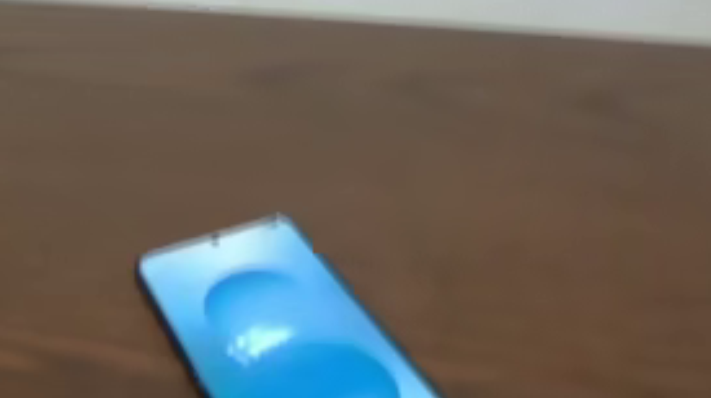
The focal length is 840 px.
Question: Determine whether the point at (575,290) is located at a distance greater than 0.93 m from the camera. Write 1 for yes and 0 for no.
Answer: 0

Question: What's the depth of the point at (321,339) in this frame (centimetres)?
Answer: approximately 32.2 cm

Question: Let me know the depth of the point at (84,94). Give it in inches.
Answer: approximately 19.1 in

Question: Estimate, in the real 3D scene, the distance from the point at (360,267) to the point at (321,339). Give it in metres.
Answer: approximately 0.059 m

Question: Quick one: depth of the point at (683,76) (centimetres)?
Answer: approximately 57.0 cm

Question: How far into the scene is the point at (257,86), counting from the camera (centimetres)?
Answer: approximately 50.8 cm

